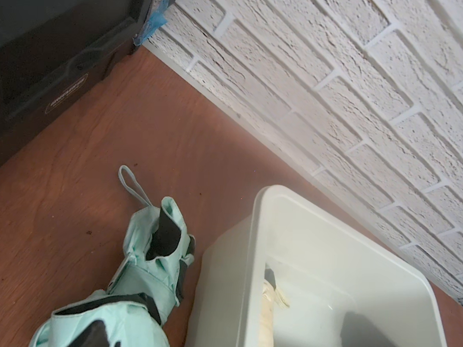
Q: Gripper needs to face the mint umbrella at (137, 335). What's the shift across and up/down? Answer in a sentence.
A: Centering the claw on the mint umbrella at (137, 335) means moving it 0.069 m left and 0.117 m down.
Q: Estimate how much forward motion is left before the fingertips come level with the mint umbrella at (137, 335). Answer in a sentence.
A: The remaining forward travel before the fingers are even with the mint umbrella at (137, 335) is 0.076 m.
